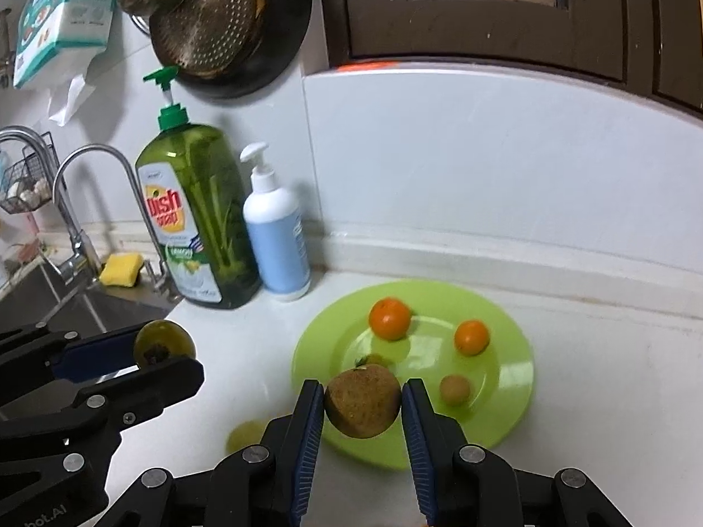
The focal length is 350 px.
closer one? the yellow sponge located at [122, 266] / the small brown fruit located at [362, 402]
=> Of the yellow sponge located at [122, 266] and the small brown fruit located at [362, 402], the camera is closer to the small brown fruit.
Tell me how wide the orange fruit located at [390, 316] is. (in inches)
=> Measured across, the orange fruit located at [390, 316] comes to 1.6 in.
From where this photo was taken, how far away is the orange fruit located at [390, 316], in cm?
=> From where the picture was taken, the orange fruit located at [390, 316] is about 32.5 cm away.
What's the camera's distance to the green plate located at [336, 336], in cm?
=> From the viewpoint of this photo, the green plate located at [336, 336] is 34.1 cm away.
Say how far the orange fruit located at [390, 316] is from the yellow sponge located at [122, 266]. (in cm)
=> A straight line from the orange fruit located at [390, 316] to the yellow sponge located at [122, 266] would be 49.5 cm long.
